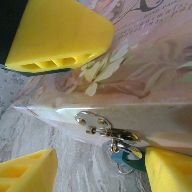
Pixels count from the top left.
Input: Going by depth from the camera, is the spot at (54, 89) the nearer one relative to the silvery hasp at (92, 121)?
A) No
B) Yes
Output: A
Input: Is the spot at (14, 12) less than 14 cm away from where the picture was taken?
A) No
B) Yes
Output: B
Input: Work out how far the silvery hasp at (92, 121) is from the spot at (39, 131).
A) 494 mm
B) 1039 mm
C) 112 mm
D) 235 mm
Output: D
